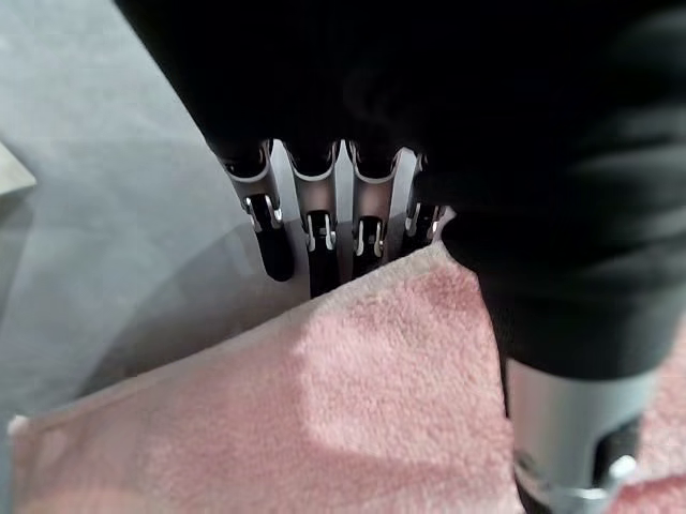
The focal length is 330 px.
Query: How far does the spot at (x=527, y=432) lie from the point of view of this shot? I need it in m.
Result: 0.085 meters
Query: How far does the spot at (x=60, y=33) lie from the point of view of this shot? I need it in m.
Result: 0.151 meters
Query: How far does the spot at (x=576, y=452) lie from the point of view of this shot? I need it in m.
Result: 0.077 meters
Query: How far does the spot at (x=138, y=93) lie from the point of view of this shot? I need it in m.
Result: 0.165 meters
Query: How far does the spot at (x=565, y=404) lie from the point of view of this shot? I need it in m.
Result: 0.073 meters
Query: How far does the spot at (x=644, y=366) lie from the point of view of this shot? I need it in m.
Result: 0.064 meters
